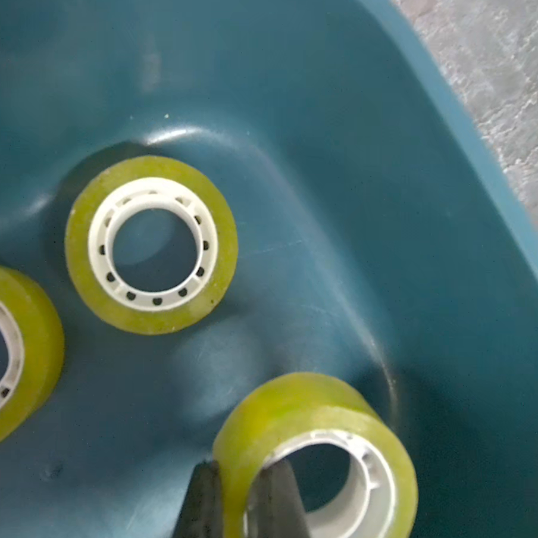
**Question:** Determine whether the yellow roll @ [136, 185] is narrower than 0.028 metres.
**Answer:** nope

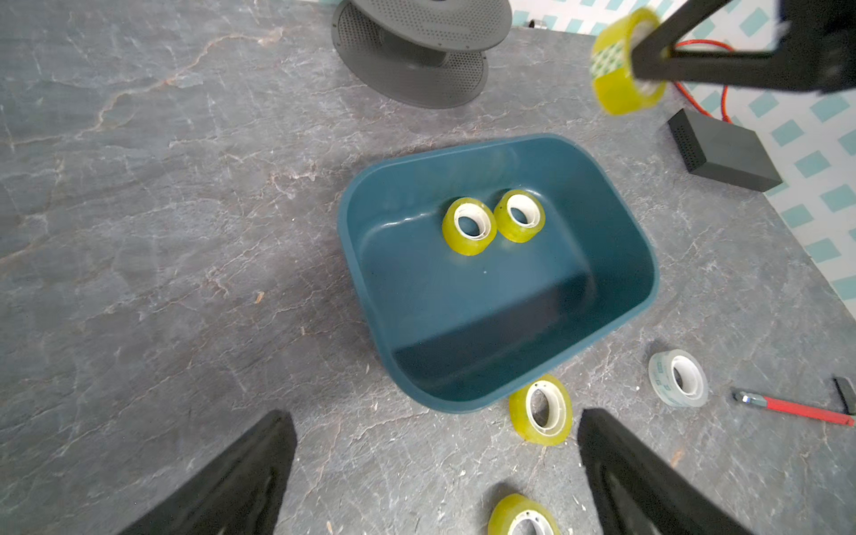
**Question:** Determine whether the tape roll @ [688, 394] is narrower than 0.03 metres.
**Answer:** nope

